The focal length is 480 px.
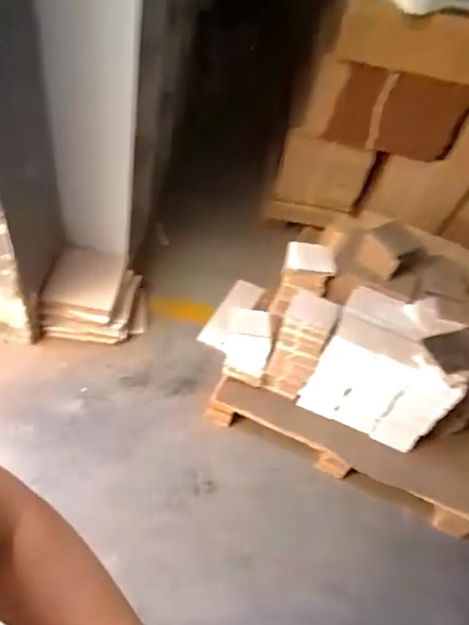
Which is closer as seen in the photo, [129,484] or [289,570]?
[289,570]

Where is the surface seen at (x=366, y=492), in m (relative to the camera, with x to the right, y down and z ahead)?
(0.389, 0.551, 1.389)

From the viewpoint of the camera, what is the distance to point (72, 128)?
1.386 metres

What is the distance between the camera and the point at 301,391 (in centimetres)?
146.2

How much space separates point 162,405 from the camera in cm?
152.3

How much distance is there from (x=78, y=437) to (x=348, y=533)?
0.860 m

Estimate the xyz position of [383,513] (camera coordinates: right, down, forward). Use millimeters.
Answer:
(430, 595, 1344)

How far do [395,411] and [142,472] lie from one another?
77.0 centimetres

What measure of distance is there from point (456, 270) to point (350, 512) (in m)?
0.787

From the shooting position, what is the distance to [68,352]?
65.23 inches

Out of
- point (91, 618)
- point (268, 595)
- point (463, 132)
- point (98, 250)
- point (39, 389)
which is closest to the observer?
point (91, 618)

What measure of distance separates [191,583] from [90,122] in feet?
4.224

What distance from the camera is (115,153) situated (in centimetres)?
146.5

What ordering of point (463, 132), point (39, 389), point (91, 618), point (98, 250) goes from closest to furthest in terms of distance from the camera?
point (91, 618)
point (39, 389)
point (98, 250)
point (463, 132)

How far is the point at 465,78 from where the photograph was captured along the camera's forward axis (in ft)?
6.057

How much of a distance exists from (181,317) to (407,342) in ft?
2.910

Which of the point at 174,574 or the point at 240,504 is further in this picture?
the point at 240,504

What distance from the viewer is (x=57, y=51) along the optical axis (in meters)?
1.196

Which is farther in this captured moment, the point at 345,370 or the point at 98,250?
the point at 98,250

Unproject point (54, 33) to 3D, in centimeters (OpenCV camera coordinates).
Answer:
(-41.4, -60.7, 117.4)

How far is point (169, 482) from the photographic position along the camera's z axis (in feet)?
4.531

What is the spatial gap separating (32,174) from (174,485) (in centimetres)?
101.3

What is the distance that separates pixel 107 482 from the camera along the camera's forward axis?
4.422ft
